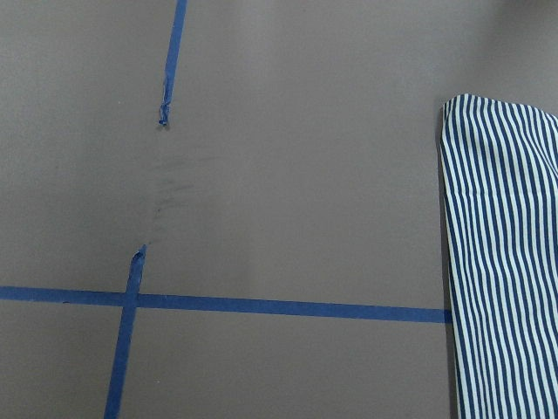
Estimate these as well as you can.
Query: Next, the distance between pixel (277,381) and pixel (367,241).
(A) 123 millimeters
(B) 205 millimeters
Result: A
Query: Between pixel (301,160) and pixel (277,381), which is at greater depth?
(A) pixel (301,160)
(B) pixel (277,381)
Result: A
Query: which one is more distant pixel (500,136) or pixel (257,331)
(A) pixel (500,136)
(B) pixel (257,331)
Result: A
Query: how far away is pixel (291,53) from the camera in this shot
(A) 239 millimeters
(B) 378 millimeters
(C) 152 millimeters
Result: B
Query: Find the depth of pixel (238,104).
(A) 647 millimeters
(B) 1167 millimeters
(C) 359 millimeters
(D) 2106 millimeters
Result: C
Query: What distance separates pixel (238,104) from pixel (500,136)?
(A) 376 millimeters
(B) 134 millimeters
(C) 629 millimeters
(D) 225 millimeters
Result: D
